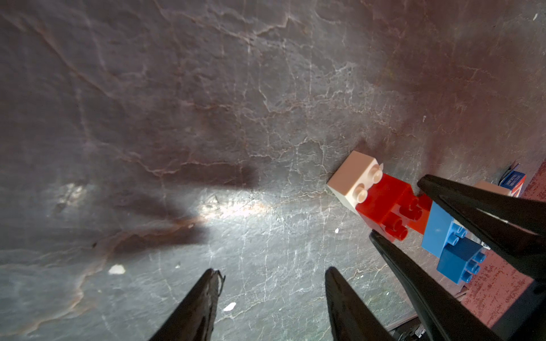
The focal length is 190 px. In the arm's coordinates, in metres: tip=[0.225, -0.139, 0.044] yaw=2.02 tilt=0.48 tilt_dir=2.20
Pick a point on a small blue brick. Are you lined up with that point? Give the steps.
Small blue brick: pixel (461, 257)
Spot straight below the gripper: (246, 234)
Error right in the picture ~ 0.198 m
Error up in the picture ~ -0.062 m
Picture right, in the arm's axes = (cos(yaw), sin(yaw)) = (cos(2.02), sin(2.02)) = (-0.434, 0.901)
Picture up, in the arm's axes = (-sin(yaw), cos(yaw)) = (-0.901, -0.434)
Move = error right * picture right + error up * picture up = 0.198 * (-0.434, 0.901) + (-0.062) * (-0.901, -0.434) = (-0.030, 0.205) m
New position = tip + move = (0.225, -0.139) + (-0.030, 0.205) = (0.195, 0.066) m
Length of the move = sqrt((-0.030)**2 + 0.205**2) = 0.207 m
Lined up (within 0.02 m)? 0.207 >= 0.02, so no
